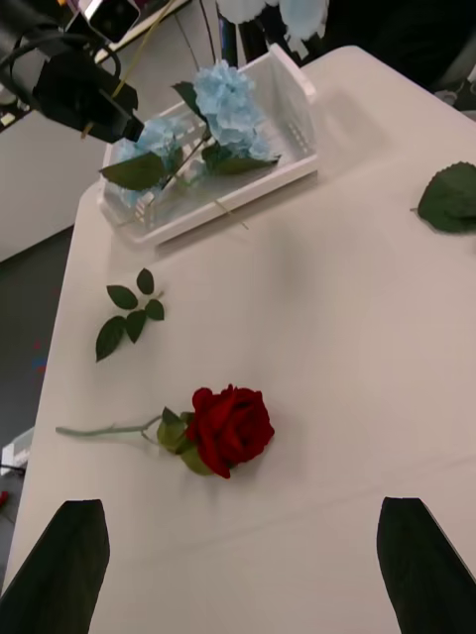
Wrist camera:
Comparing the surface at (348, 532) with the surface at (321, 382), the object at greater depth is the surface at (321, 382).
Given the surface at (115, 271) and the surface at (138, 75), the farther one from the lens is the surface at (138, 75).
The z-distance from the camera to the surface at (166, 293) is 24 inches.
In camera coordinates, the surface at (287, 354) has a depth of 17 inches.
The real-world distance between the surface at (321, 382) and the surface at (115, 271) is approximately 18 inches.
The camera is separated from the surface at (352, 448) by 14 inches.
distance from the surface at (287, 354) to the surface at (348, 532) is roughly 7 inches
